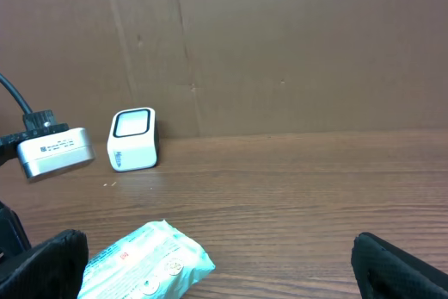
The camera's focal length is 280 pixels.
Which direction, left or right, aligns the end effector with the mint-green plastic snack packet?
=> Left
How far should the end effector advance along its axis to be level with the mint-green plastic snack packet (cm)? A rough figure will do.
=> 6 centimeters
